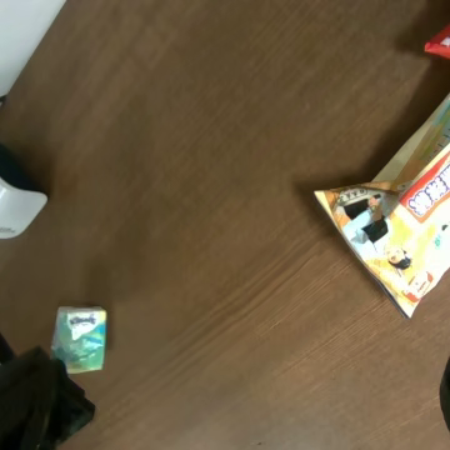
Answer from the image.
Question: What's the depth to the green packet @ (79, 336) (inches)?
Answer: 19.0 in

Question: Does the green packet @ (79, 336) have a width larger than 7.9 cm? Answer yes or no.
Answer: no

